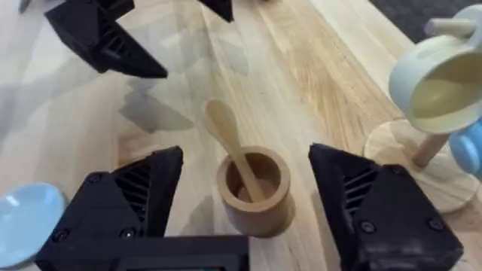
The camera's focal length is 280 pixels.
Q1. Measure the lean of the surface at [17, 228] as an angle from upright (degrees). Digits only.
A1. 89

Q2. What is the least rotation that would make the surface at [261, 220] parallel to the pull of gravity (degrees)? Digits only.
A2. 2

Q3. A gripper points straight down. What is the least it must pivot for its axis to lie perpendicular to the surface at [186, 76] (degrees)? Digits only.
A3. 0

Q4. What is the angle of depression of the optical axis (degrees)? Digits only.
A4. 54

